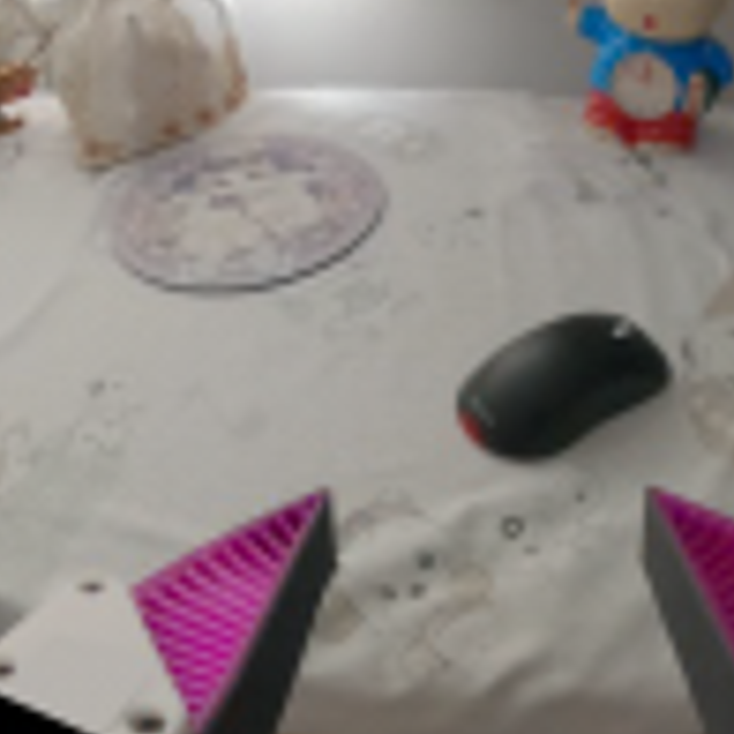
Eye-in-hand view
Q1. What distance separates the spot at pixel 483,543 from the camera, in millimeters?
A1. It's 299 mm away.

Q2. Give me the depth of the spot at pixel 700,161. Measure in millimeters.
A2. The depth is 534 mm.

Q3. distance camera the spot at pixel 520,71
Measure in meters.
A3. Its depth is about 0.841 m.

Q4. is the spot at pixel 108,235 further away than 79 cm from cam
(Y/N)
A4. N.

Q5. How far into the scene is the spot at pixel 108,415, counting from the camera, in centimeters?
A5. 36.1 cm or so.

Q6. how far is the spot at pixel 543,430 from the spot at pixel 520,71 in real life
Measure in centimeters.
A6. Somewhere around 69.4 cm.

